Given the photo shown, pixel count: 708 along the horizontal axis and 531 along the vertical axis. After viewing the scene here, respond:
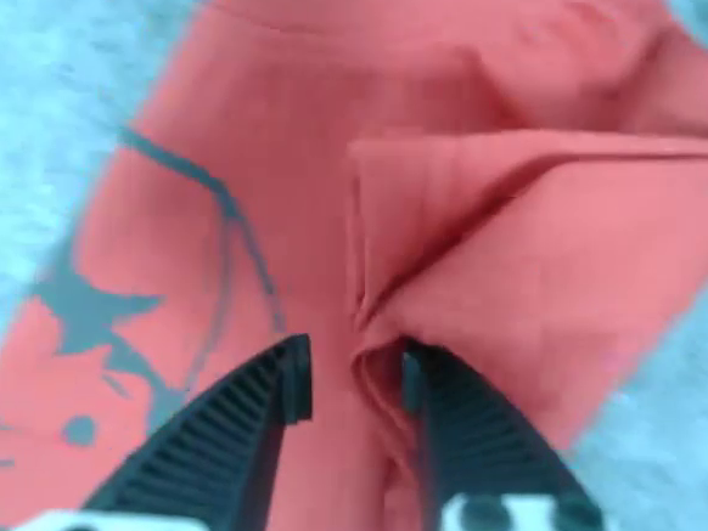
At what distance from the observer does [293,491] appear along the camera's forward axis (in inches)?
5.74

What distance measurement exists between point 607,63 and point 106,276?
13.9 centimetres

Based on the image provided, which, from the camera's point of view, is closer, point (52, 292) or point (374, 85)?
point (374, 85)

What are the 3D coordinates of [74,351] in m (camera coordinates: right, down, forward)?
(-0.081, 0.025, 0.160)

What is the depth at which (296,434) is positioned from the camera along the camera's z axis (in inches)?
5.65

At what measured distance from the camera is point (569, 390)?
0.13 metres

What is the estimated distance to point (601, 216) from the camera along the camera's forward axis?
0.12 meters

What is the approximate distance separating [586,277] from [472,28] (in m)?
0.06

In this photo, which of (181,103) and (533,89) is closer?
(533,89)

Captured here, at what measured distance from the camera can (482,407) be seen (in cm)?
10.3

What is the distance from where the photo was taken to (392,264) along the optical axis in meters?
0.13

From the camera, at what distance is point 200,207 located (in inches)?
5.90

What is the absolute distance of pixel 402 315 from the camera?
5.08 inches

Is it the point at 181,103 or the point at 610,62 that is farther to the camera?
the point at 181,103

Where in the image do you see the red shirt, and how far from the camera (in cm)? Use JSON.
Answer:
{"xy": [262, 146], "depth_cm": 14.6}

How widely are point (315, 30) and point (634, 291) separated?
0.10 meters

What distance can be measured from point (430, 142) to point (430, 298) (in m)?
0.04

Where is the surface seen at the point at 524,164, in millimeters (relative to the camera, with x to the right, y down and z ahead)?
(37, -22, 119)
